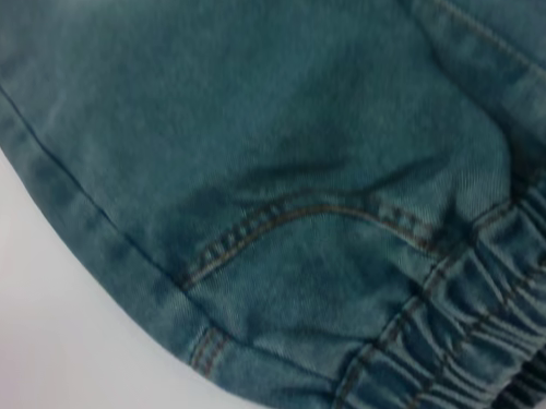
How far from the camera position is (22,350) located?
0.310 metres

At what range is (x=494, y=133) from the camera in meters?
0.256

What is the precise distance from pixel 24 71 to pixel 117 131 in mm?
75

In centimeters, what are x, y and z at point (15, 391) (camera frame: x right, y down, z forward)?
(-11.5, 8.3, 30.5)

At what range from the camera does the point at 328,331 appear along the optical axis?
0.261 meters

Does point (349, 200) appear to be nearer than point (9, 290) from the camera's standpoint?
Yes

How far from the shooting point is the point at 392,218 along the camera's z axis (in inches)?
10.29

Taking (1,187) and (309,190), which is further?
(1,187)

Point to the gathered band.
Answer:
[511, 328]

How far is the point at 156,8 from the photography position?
0.329 m

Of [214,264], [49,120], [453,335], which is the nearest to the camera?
[453,335]

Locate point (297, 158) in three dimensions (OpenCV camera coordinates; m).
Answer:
(0.011, -0.020, 0.283)

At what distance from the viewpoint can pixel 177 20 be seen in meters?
0.323

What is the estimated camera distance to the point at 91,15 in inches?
13.49

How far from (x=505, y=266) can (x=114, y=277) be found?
0.550ft

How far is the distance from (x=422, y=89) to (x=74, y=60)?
178 mm

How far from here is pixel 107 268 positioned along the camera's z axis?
0.304 m

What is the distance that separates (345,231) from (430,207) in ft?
0.120
